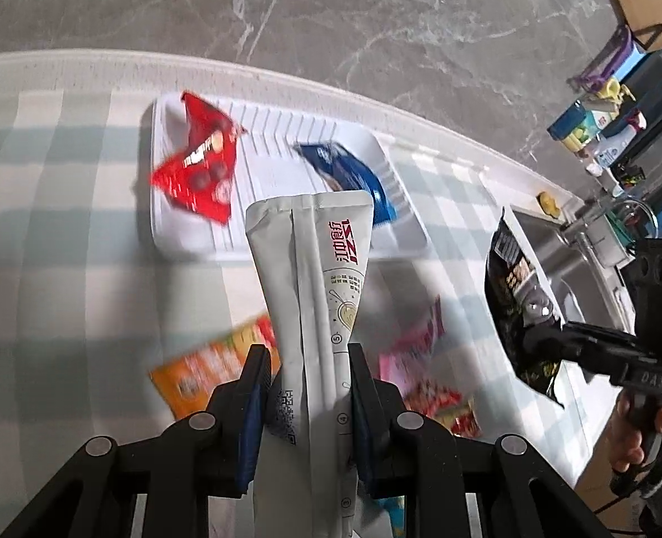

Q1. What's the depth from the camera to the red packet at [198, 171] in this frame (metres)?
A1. 0.245 m

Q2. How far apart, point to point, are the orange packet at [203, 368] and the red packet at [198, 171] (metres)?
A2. 0.146 m

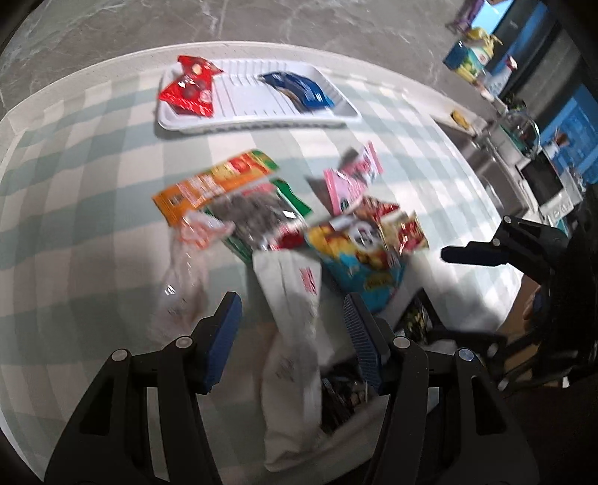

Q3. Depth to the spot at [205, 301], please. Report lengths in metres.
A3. 0.166 m

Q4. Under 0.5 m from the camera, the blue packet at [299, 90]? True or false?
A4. true

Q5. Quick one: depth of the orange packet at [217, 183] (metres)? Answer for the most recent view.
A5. 0.205 m

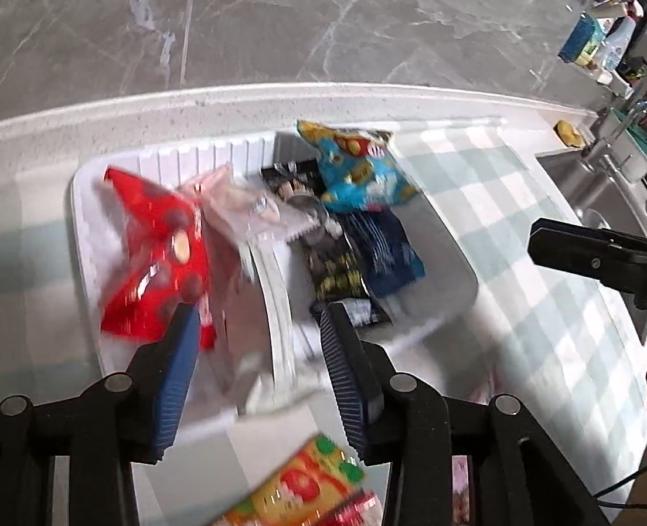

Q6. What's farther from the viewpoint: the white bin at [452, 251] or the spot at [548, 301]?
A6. the spot at [548, 301]

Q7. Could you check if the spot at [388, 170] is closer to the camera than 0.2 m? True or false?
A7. false

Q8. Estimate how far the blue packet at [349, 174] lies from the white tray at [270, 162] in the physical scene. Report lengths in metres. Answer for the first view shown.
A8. 0.084 m

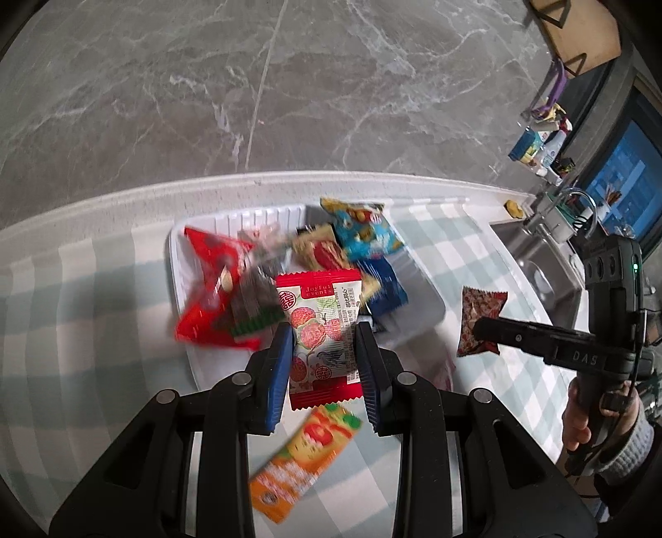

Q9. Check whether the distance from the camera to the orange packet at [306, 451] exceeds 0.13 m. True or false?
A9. true

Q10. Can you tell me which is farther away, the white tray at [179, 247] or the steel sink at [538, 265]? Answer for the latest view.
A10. the steel sink

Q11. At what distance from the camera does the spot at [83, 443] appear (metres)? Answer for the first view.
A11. 0.149 m

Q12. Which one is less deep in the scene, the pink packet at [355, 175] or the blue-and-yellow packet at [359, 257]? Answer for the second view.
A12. the blue-and-yellow packet

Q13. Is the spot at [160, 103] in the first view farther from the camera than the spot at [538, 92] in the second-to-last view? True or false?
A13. false

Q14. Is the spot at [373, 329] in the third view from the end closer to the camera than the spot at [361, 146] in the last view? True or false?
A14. true

